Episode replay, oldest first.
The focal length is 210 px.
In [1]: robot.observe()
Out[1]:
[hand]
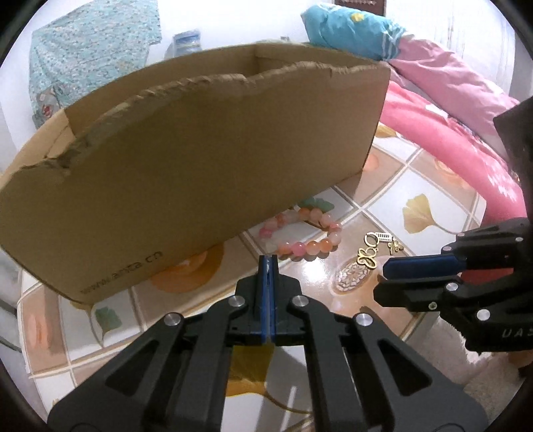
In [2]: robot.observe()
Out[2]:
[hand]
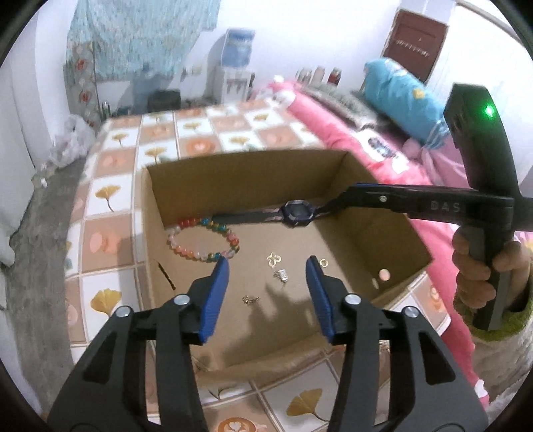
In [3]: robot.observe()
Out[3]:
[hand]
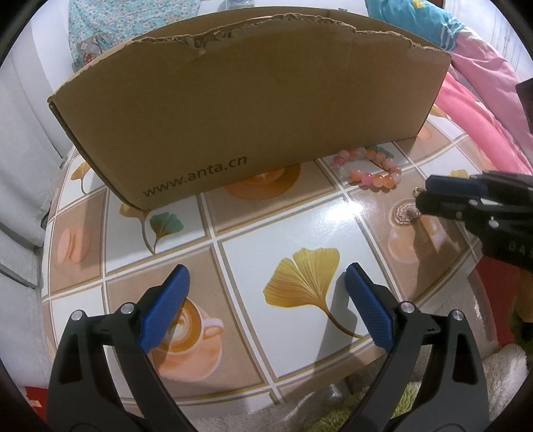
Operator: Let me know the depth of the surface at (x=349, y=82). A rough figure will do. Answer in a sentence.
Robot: It's about 101 mm away.
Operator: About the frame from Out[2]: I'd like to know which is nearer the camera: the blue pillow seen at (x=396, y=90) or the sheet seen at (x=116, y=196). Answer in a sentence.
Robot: That's the sheet.
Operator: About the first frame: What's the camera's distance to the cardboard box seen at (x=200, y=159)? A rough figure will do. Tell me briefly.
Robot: Maybe 89 mm.
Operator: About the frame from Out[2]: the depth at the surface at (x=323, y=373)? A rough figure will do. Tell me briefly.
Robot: Depth: 188 mm.
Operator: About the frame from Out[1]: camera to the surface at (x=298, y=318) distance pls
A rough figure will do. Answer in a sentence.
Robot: The depth is 73 mm.
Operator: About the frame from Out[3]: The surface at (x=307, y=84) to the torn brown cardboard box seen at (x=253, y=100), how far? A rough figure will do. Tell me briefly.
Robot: About 32 mm.
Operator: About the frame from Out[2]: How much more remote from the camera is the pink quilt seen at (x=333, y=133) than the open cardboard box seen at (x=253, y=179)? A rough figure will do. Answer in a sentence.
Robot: My estimate is 231 mm.
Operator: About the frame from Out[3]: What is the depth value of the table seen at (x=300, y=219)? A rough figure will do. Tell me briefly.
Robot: Roughly 133 mm from the viewpoint.
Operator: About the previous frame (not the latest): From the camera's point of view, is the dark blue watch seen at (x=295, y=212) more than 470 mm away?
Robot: No
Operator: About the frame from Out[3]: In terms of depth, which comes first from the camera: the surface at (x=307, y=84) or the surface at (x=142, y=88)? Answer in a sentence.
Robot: The surface at (x=142, y=88) is nearer the lens.
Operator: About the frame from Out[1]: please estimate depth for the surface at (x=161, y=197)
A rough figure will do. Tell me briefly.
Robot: About 90 mm.
